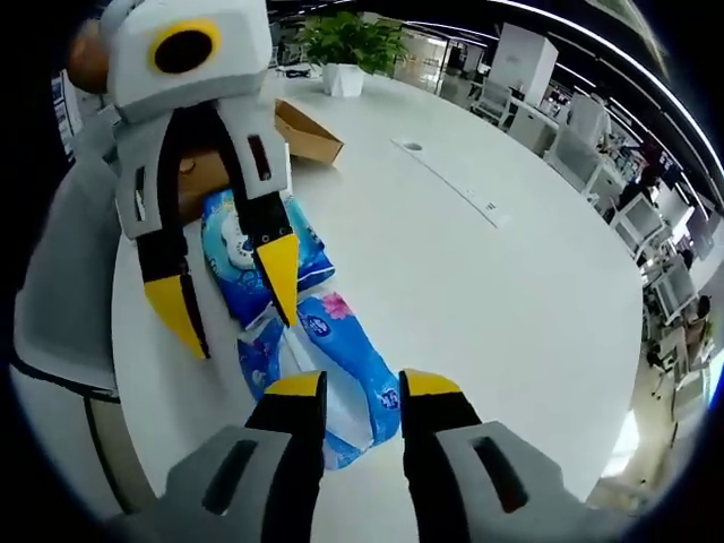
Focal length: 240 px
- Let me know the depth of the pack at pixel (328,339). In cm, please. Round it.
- about 16 cm
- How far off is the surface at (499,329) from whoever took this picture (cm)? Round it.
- about 23 cm
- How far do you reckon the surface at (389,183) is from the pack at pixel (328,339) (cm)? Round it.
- about 28 cm
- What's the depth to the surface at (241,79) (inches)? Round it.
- about 3 in
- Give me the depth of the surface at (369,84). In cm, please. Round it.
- about 86 cm
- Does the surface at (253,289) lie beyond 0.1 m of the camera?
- yes
